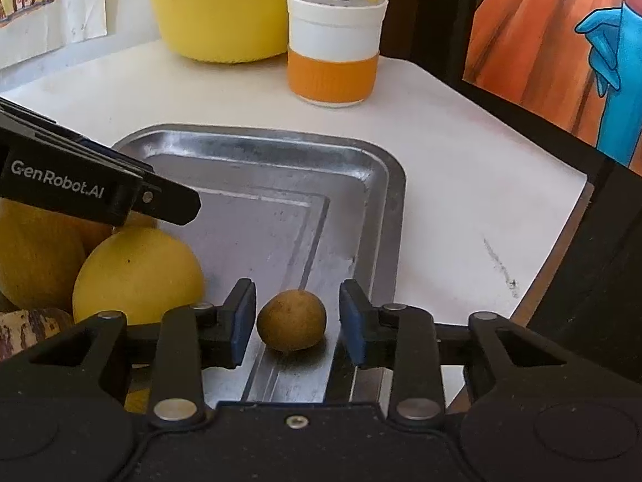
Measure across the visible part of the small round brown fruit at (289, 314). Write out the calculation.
Real size ≈ 2.5 cm
Endpoints: (282, 291), (301, 351)
Size in pixels = sqrt((301 - 282)^2 + (351 - 291)^2) = 63 px
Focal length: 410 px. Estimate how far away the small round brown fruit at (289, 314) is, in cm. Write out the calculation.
Depth = focal length * real size / size in pixels = 410 * 2.5 / 63 = 16.3 cm
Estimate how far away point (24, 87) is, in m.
0.372
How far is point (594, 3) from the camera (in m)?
0.393
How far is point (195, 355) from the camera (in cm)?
7.3
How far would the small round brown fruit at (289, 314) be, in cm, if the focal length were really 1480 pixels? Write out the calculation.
Depth = focal length * real size / size in pixels = 1480 * 2.5 / 63 = 58.7 cm
